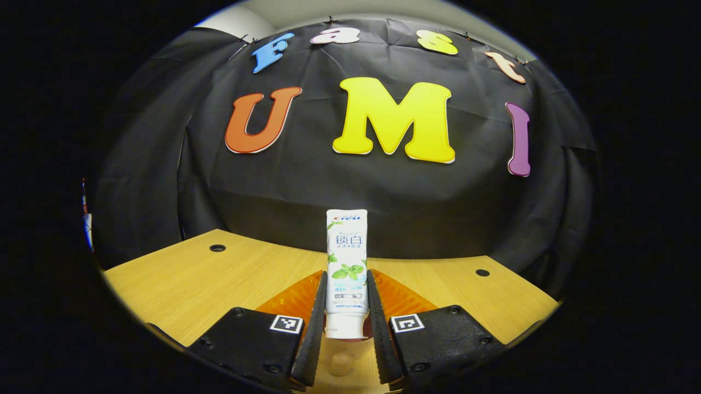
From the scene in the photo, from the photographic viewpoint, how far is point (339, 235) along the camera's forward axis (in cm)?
12.6

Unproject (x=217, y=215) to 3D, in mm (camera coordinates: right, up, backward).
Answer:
(-478, -69, -488)

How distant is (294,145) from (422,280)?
524 millimetres

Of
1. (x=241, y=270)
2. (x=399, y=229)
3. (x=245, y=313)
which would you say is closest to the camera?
(x=245, y=313)

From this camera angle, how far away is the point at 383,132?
0.398 m

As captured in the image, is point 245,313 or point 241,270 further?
point 241,270

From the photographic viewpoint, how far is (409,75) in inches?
14.53

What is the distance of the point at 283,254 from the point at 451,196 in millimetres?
484

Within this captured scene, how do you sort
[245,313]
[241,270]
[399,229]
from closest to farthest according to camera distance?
[245,313] < [241,270] < [399,229]

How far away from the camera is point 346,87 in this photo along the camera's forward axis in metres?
0.400

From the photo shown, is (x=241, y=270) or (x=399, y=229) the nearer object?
(x=241, y=270)

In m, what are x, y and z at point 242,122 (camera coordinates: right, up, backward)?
(-0.368, 0.299, -0.454)

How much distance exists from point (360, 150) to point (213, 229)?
605 mm

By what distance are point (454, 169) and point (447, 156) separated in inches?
1.72

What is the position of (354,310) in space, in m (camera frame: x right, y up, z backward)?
(0.003, -0.080, -0.088)

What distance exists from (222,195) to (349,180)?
16.65 inches

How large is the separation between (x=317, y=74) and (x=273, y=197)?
1.569 ft

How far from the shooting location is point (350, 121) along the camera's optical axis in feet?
1.340

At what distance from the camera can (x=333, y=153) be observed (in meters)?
0.422

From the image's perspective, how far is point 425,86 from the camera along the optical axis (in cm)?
36.5

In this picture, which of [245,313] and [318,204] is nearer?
[245,313]

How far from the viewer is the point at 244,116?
0.454 metres

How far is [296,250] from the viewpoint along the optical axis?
1.533 ft
